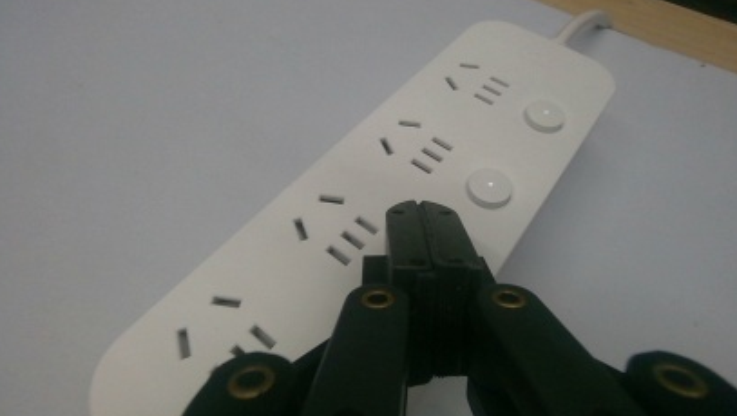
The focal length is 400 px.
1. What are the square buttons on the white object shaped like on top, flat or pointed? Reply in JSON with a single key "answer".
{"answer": "The buttons aren't square; they are round, with flat-looking tops."}
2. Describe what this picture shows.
A dark gripper with its jaws closed is held over a white power strip lying on a pale grey surface.
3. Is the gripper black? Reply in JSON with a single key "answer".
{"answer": "yes"}
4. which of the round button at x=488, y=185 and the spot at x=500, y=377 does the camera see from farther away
The round button at x=488, y=185.
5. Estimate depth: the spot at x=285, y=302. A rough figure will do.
0.11 m.
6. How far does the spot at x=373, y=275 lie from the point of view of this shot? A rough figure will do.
0.09 m.
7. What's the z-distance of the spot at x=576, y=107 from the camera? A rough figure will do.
0.15 m.
